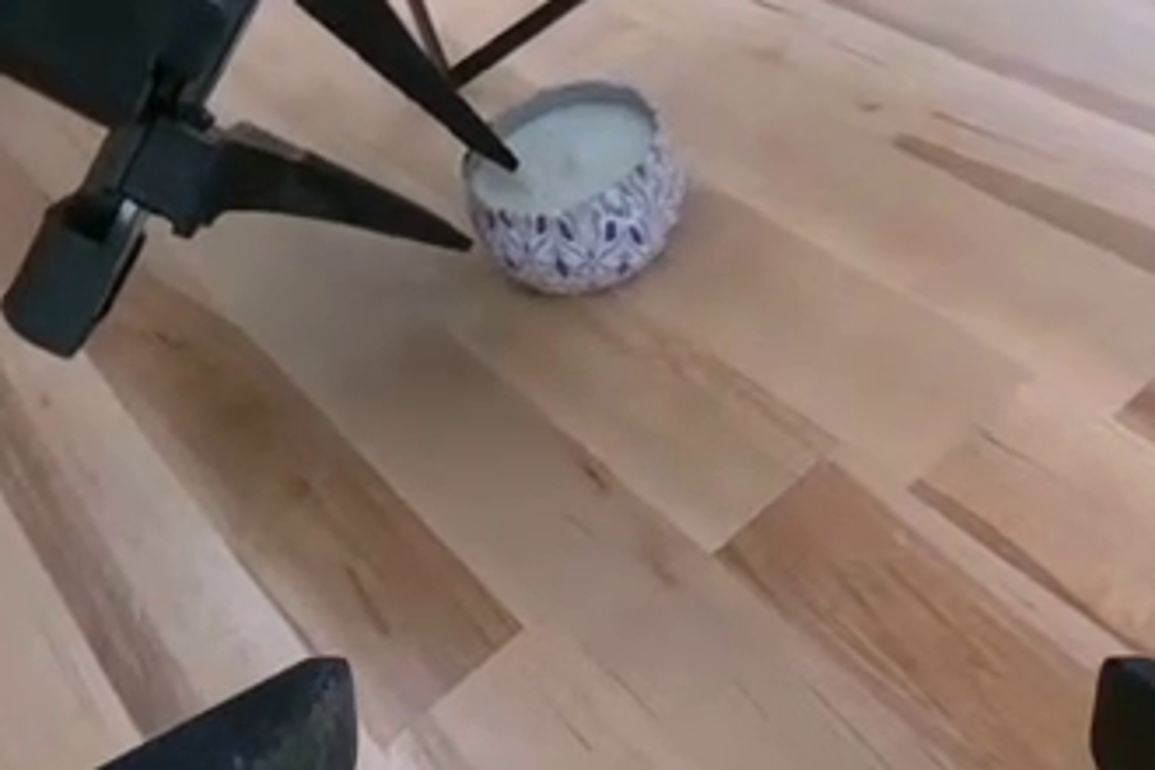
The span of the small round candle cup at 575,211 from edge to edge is 0.058 m.
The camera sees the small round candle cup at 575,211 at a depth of 0.308 m.
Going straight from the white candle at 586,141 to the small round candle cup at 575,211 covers 0.032 m.
